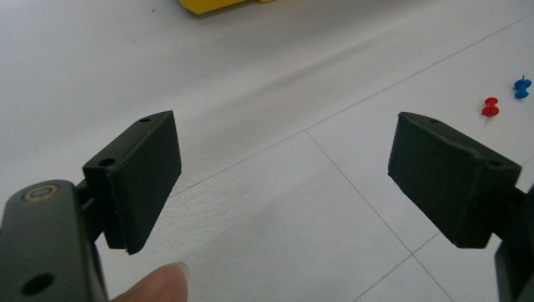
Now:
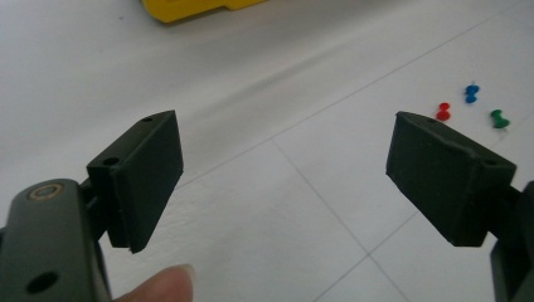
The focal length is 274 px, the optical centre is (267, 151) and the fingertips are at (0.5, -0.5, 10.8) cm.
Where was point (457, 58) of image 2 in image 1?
[504, 52]
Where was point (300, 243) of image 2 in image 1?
[337, 239]
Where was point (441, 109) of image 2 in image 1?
[487, 104]
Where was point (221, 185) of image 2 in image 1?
[253, 176]
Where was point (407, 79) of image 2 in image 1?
[448, 73]
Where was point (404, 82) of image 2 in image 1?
[446, 76]
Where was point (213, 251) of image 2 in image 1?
[246, 242]
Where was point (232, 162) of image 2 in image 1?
[265, 153]
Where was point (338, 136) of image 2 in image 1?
[375, 129]
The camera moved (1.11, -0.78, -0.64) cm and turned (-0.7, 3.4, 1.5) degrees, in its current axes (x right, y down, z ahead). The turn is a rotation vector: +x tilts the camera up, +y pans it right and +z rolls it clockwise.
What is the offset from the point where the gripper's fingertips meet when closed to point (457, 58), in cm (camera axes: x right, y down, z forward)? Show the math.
In image 1: (504, 52)
Lens distortion: small
Corrected for the turn = (504, 52) rotated by (0.7, -3.4, -1.5) degrees = (475, 47)
Shift in x = 475 − 457 = 18 px
Pixels from centre = 475 − 267 = 208 px
Depth = (focal length × move right − pixels from centre × move ahead) ÷ shift = (274 × 1.11 − 208 × (-0.64)) ÷ 18 = (304.14 − (-133.12)) ÷ 18 = 437.26 ÷ 18 = 24.3 cm
Right of the camera ≈ 17.1 cm
Down from the camera ≈ -8.3 cm
Offset = (right, down, depth) − fingertips = (17.1, -8.3, 24.3) − (0.5, -0.5, 10.8) = (16.6, -7.8, 13.5) cm
Between the fingers? no
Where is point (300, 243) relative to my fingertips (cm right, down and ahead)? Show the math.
In image 1: (337, 239)
Lens distortion: small
Corrected for the turn = (337, 239) rotated by (0.7, -3.4, -1.5) degrees = (322, 233)
Shift in x = 322 − 300 = 22 px
Pixels from centre = 322 − 267 = 55 px
Depth = (focal length × move right − pixels from centre × move ahead) ÷ shift = (274 × 1.11 − 55 × (-0.64)) ÷ 22 = (304.14 − (-35.2)) ÷ 22 = 339.34 ÷ 22 = 15.4 cm
Right of the camera = (x − centre x) × depth ÷ focal length = (300 − 267) × 15.4 ÷ 274 = 1.9 cm
Down from the camera = (y − centre y) × depth ÷ focal length = (243 − 151) × 15.4 ÷ 274 = 5.2 cm
Offset = (right, down, depth) − fingertips = (1.9, 5.2, 15.4) − (0.5, -0.5, 10.8) = (1.4, 5.7, 4.6) cm
Between the fingers? no
